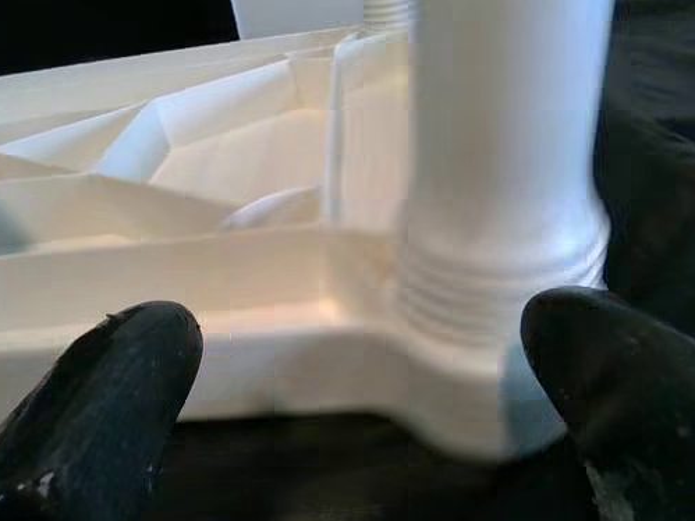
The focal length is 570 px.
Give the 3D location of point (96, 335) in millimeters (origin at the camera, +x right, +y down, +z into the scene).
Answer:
(-36, 11, 78)

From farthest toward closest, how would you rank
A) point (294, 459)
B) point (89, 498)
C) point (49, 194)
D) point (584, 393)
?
point (49, 194), point (294, 459), point (584, 393), point (89, 498)

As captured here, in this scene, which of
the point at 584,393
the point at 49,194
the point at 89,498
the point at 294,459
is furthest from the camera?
the point at 49,194

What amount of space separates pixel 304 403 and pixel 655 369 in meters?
0.086

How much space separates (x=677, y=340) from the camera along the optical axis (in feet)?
0.246

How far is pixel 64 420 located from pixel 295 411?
8.3 centimetres

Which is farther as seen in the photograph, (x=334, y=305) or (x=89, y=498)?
(x=334, y=305)

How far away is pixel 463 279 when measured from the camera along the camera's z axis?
11.8 cm

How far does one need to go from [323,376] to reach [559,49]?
8.5 centimetres

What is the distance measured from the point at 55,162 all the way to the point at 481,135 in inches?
8.17

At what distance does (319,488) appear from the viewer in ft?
0.410

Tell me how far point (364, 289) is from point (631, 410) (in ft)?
0.251

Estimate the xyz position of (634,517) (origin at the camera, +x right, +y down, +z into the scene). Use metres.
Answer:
(0.035, 0.032, 0.071)

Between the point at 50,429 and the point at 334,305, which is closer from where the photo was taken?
the point at 50,429

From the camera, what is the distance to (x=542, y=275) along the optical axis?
0.115 meters

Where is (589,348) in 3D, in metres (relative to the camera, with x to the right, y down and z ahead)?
(0.035, 0.013, 0.083)

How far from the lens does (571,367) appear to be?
0.087 meters

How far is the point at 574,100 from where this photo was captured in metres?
0.102

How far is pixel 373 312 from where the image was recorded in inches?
5.43

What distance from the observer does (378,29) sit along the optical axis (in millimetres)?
295

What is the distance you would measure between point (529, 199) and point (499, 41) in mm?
31

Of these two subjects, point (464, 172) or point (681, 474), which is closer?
point (681, 474)

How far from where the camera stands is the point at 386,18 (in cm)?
29.4
